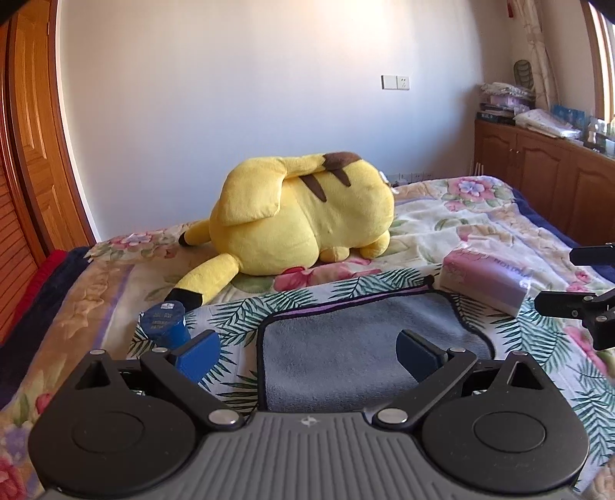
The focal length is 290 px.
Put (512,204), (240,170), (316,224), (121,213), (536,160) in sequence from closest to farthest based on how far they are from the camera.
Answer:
(240,170) < (316,224) < (512,204) < (536,160) < (121,213)

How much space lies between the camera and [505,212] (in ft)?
2.35

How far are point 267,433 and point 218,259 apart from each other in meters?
0.47

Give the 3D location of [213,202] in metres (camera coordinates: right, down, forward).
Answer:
(-0.538, -0.353, 1.489)

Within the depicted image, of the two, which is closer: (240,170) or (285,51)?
(240,170)

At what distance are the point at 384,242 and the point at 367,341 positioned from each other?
298mm

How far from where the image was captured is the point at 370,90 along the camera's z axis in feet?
4.27

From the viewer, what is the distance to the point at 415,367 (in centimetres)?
11.4

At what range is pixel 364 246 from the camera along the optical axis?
602mm

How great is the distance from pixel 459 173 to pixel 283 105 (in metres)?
1.17

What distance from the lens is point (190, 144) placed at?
1301 mm

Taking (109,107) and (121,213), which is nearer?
(109,107)

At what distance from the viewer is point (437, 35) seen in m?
1.13

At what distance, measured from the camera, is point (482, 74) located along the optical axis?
126.0 cm

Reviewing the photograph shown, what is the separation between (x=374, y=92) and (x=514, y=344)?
1438 mm

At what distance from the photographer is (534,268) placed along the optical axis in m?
0.48

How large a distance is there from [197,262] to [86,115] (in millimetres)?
1360

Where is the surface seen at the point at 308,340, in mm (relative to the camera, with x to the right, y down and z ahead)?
(-3, 97, 368)

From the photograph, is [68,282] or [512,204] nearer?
[68,282]

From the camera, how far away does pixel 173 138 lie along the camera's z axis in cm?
126.1

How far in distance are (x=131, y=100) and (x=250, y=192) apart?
127.4 cm

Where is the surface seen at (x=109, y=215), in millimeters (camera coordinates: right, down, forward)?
(-1205, -308, 1387)

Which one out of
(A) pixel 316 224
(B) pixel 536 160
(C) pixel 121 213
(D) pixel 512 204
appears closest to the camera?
(A) pixel 316 224
